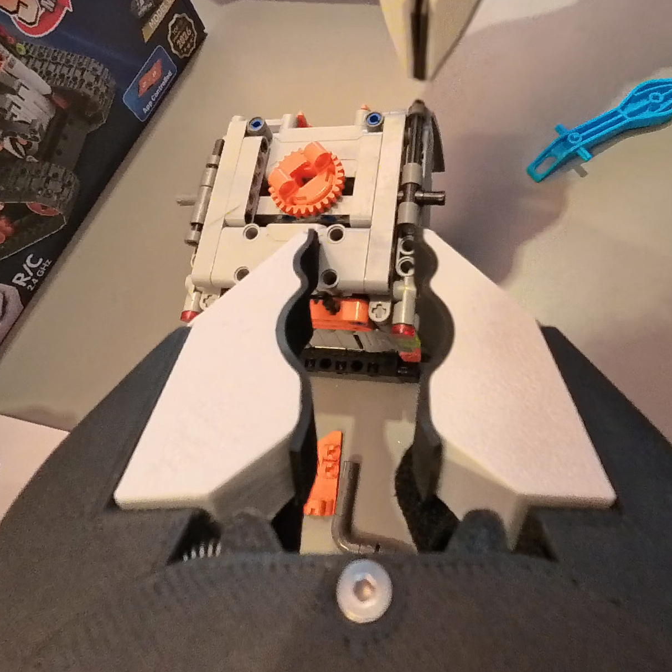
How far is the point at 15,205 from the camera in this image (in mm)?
282

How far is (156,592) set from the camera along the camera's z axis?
2.16 inches

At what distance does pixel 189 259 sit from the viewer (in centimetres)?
29.5

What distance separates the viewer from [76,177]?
30.7 cm

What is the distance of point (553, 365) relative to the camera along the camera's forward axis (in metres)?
0.082

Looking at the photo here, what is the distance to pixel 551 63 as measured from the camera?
25.5 centimetres

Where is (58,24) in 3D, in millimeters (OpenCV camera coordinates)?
(-161, -186, 252)

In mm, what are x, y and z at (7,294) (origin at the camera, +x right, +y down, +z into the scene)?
(-210, -32, 304)

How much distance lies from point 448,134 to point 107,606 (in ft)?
0.921

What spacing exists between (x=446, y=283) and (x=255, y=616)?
7.6 centimetres

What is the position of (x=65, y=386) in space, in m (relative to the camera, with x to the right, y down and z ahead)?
(-0.165, 0.025, 0.297)

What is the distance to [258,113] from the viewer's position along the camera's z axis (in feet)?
1.016

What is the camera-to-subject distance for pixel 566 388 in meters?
0.078

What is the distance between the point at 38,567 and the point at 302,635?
3.5 centimetres

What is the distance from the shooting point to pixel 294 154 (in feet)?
0.539
